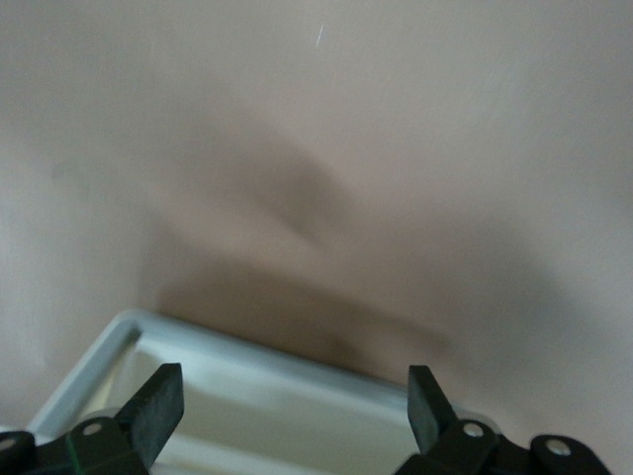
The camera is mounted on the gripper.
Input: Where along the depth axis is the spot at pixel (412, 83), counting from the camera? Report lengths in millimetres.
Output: 206 mm
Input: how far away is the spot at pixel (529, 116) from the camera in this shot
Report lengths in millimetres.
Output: 208 mm
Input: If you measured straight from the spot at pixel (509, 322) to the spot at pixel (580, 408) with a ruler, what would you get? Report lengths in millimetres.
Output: 109 mm
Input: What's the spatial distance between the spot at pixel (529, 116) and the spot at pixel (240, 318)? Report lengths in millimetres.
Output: 228 mm
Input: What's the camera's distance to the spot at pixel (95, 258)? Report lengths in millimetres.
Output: 272 mm
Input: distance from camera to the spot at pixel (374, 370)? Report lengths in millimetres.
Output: 300 mm
